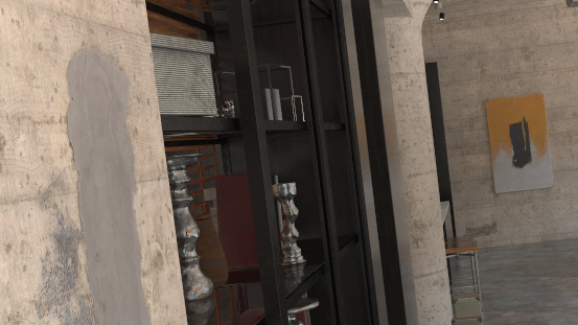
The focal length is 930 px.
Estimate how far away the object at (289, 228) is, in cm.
345.2
